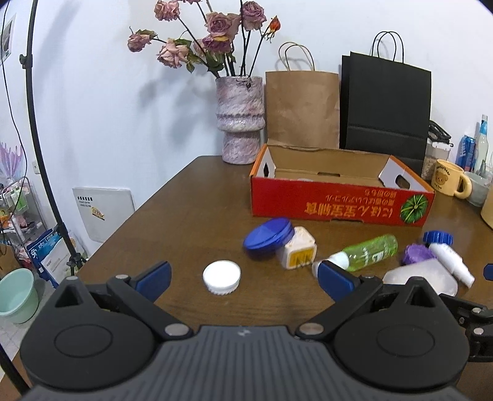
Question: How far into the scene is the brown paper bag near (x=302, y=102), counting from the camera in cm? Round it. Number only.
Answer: 56

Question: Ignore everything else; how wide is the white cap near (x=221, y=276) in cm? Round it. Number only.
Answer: 4

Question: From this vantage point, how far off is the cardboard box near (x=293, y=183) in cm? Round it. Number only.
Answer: 34

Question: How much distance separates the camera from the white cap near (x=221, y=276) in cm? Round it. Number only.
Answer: 24

